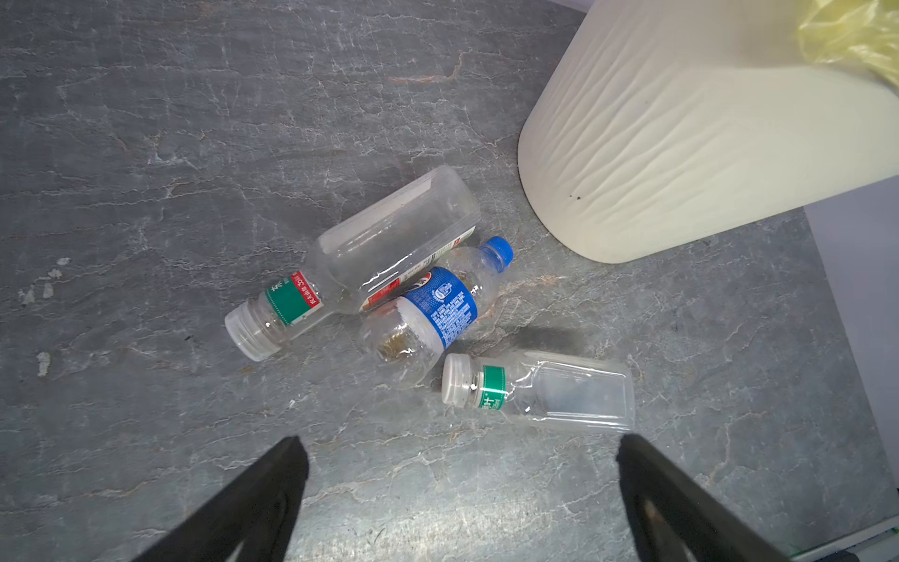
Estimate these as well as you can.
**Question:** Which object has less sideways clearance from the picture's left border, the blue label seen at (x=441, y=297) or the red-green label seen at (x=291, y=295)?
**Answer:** the red-green label

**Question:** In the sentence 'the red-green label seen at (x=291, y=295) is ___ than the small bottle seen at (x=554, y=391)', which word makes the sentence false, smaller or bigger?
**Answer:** bigger

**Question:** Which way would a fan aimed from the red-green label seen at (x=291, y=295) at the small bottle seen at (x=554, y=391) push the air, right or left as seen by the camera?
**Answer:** right

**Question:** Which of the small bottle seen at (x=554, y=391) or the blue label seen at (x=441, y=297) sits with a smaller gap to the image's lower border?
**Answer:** the small bottle

